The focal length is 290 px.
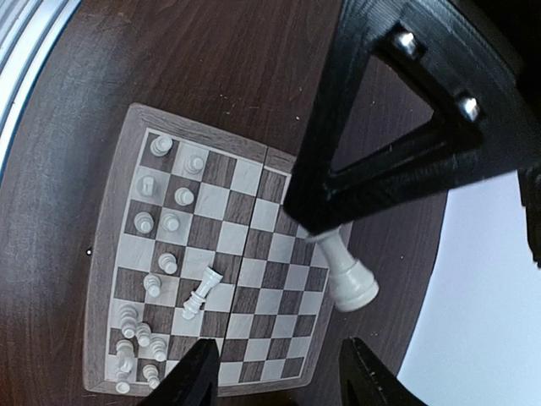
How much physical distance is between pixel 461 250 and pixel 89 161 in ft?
2.130

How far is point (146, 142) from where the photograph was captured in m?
0.231

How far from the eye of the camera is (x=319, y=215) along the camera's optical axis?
89 mm

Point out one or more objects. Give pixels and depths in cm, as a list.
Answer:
- board (254,254): 28.9 cm

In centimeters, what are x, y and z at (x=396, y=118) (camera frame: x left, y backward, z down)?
(-20.4, -43.9, -13.8)

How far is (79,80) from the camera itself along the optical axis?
0.212m

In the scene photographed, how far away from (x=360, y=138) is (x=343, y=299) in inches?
13.22

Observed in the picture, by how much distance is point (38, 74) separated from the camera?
0.622ft

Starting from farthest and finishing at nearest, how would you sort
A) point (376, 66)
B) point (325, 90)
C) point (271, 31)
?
point (376, 66), point (271, 31), point (325, 90)

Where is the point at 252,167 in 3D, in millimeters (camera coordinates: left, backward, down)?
(23, -283, -34)

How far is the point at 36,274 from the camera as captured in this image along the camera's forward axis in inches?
7.89

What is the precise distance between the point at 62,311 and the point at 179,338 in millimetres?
123

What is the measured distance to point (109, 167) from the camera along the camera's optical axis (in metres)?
0.217

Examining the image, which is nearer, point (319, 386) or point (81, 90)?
point (81, 90)

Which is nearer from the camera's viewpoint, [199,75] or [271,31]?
[199,75]

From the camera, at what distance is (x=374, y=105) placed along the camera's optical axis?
40.8 cm

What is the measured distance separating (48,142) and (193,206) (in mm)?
156

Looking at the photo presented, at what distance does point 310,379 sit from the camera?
0.342 metres
